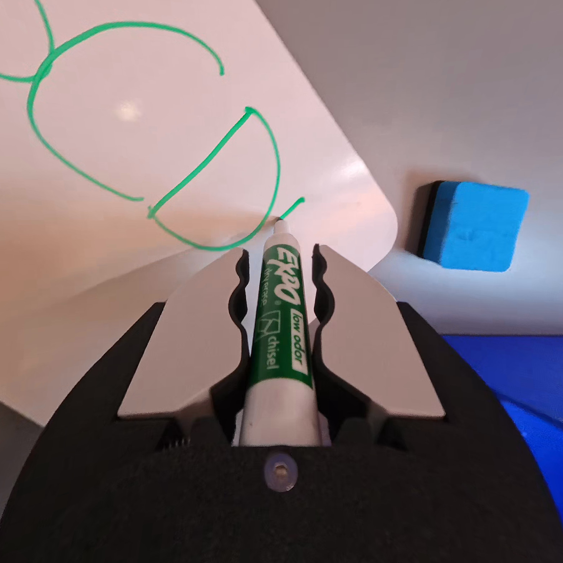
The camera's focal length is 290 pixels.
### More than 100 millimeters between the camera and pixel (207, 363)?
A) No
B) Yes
A)

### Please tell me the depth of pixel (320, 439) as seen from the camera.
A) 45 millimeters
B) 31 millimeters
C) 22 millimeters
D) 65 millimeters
D)

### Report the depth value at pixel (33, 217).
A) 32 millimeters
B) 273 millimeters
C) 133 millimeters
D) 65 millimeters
C)

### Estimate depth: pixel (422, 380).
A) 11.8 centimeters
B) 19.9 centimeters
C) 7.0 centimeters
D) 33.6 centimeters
C)

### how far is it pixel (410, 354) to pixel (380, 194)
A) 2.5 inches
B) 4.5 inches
B)

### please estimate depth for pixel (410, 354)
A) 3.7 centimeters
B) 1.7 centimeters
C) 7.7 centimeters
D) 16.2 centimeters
C)

